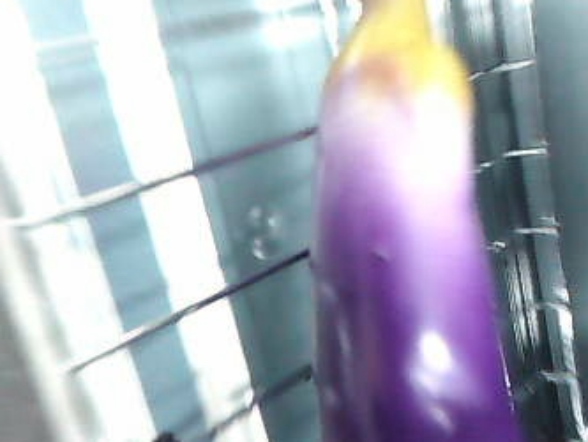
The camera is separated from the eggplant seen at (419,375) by 4.7 in.
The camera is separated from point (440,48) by 5.3 in.
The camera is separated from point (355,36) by 5.6 in.
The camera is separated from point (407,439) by 4.6 in.
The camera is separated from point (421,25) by 5.4 in.
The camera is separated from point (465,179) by 5.1 in.
